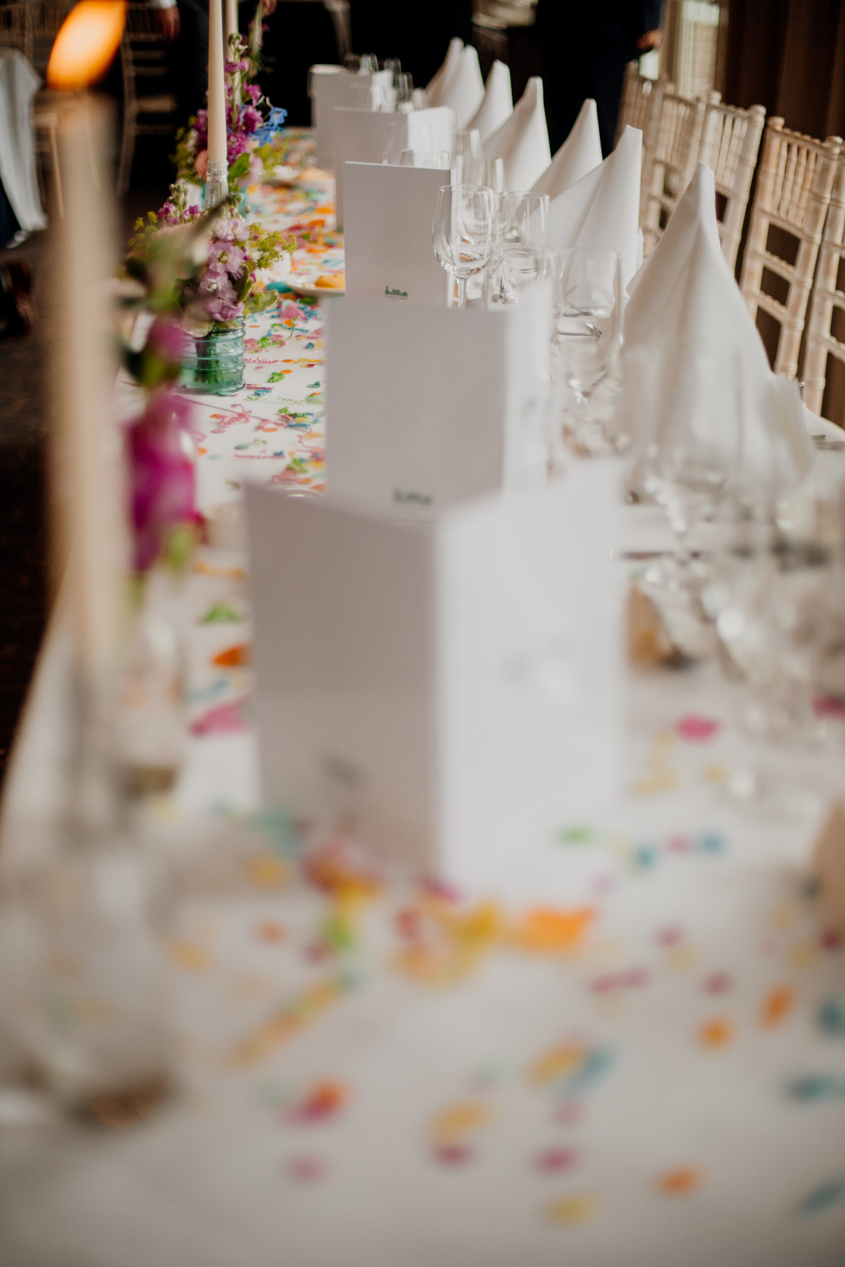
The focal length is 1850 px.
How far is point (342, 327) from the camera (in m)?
1.31
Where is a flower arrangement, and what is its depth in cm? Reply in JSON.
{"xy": [209, 266], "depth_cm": 166.8}
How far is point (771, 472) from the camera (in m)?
1.31
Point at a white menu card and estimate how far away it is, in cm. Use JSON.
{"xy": [441, 672], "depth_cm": 103.8}
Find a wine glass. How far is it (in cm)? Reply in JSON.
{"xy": [687, 435], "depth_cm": 129.6}
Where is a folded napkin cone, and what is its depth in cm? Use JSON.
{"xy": [716, 322], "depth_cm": 154.4}
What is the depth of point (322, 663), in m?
1.09
